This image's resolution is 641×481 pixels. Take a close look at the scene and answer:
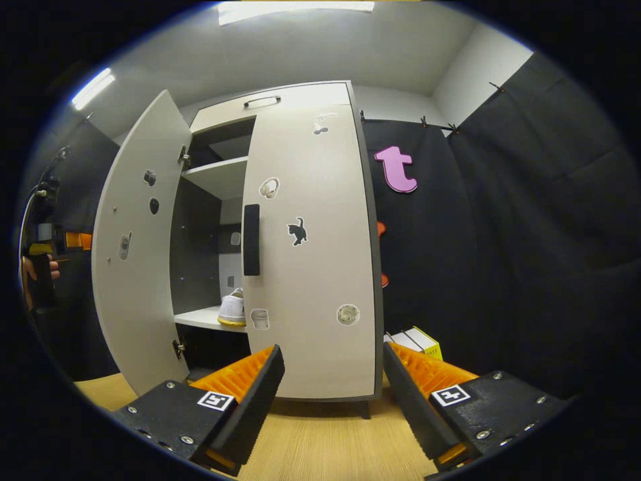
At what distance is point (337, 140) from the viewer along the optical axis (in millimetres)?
441

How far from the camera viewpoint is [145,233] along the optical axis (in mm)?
377

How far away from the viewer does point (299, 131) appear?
45.8 cm

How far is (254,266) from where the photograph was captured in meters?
0.37

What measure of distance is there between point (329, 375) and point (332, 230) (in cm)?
34.0

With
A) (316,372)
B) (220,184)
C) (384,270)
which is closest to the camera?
(316,372)

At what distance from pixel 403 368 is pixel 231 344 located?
0.75 m

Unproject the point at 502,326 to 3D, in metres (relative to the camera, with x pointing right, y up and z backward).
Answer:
(0.726, -0.386, -0.555)

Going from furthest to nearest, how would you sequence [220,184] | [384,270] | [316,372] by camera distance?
[384,270] → [220,184] → [316,372]

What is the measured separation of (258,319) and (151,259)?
30.9 cm

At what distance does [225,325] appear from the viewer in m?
0.41

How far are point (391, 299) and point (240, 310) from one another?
606mm

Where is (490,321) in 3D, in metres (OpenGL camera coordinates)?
(0.709, -0.382, -0.623)

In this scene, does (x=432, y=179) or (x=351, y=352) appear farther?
(x=432, y=179)

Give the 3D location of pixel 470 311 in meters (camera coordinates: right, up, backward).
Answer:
(0.643, -0.344, -0.707)

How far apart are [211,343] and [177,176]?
609mm

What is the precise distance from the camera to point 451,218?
816 mm

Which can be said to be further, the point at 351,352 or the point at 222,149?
the point at 222,149

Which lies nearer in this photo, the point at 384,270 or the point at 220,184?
the point at 220,184

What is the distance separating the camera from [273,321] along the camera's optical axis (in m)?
0.39

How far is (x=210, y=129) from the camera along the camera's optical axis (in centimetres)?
51.7

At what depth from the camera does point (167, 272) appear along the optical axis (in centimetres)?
45.2

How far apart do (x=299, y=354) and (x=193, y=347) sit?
363mm
